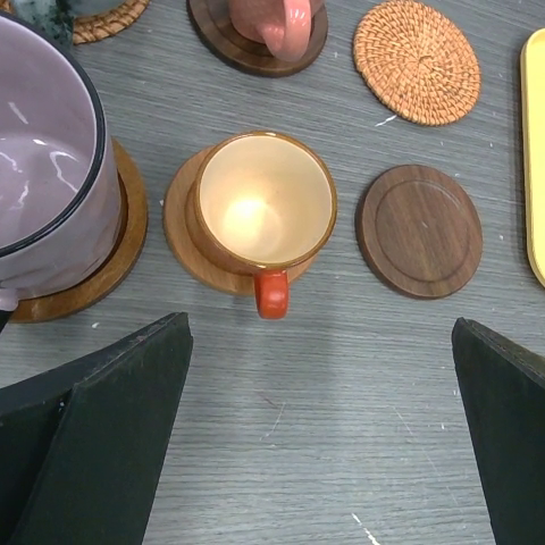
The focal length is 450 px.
Input: Which is closer to the gripper's fingertips, the brown coaster at x=248, y=56 or the dark wooden coaster at x=419, y=224?
Output: The dark wooden coaster
Input: Gripper tips nearest to the woven coaster at x=416, y=59 or the light wooden coaster at x=237, y=284?
Output: The light wooden coaster
